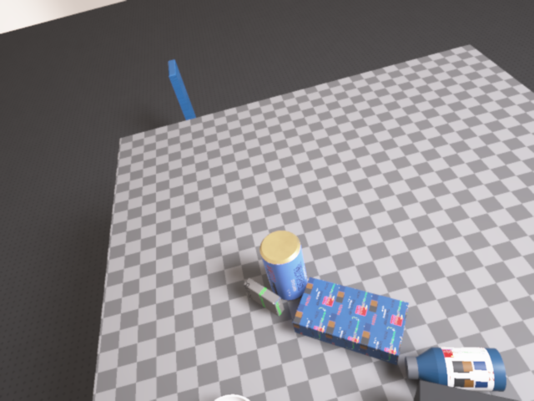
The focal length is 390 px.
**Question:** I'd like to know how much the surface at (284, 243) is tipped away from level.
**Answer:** 0°

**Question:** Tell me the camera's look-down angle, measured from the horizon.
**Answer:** 46°

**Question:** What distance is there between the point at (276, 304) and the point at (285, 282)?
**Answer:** 4 cm

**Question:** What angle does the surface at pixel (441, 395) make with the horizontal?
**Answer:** 0°

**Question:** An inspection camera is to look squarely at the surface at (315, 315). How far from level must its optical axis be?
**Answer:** 90°

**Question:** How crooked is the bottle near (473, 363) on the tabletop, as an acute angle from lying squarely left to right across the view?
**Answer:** 5°

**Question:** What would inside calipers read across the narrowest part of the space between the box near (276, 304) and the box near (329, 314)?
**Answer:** 3 cm

